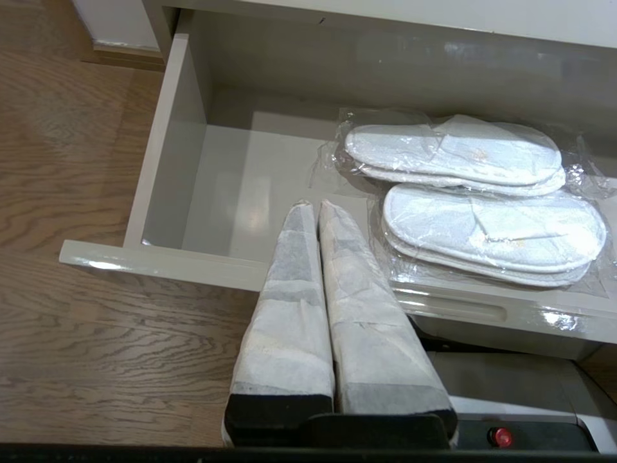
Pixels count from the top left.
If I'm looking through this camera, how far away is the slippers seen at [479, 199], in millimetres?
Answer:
528 millimetres.
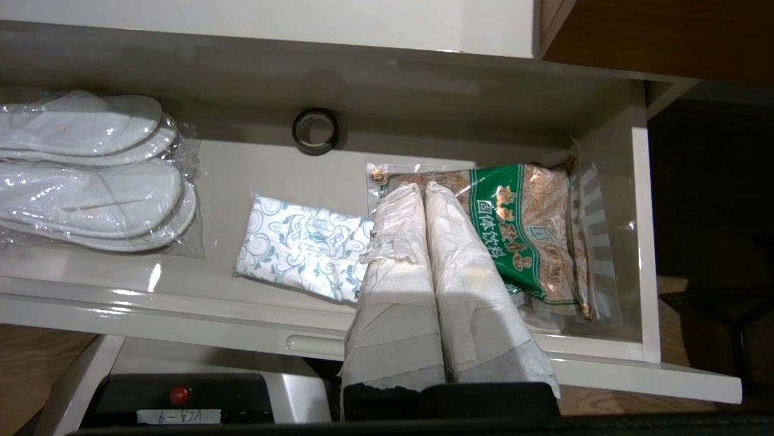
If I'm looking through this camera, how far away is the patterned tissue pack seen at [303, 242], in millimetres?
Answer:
471 millimetres.
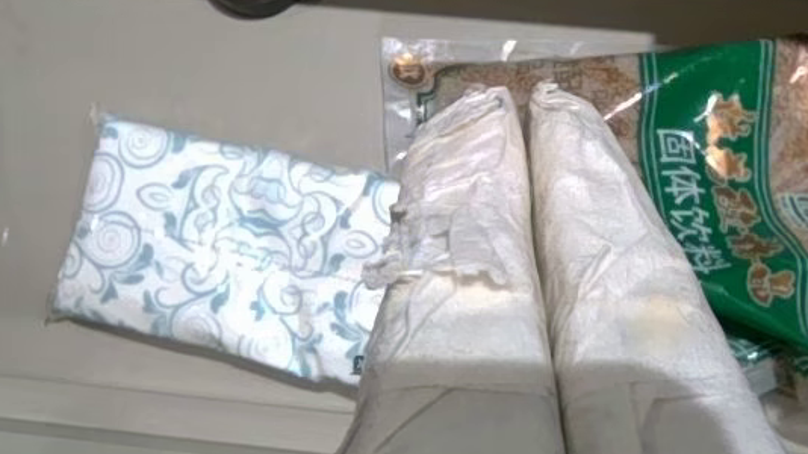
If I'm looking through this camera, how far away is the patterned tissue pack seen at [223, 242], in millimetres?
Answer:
471 millimetres.
